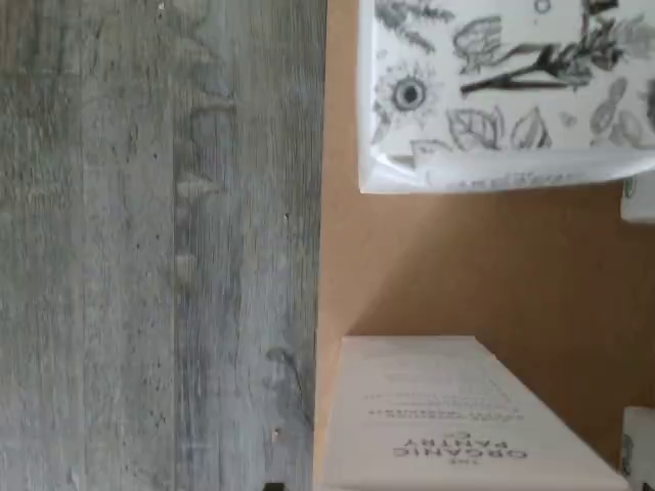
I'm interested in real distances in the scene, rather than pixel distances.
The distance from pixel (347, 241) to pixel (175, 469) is 19.2 cm.
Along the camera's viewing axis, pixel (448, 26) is 11.8 cm out.
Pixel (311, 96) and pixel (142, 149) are 10.7 cm apart.
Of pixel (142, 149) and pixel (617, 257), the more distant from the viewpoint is pixel (142, 149).
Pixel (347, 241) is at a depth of 30.6 cm.
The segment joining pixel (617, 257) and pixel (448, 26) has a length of 21.8 cm.
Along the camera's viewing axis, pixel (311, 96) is 37.3 cm out.
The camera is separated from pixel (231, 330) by 38.1 cm.
